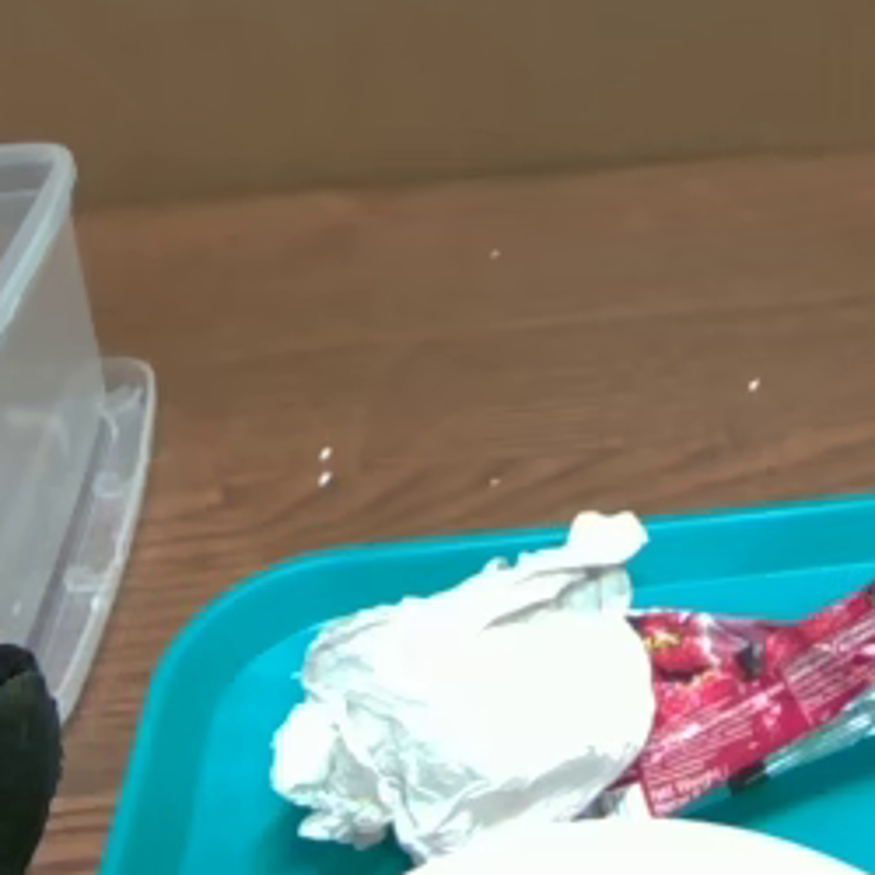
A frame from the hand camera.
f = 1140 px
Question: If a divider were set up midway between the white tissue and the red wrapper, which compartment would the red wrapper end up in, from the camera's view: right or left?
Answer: right

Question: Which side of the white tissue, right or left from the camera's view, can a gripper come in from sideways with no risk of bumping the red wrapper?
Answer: left

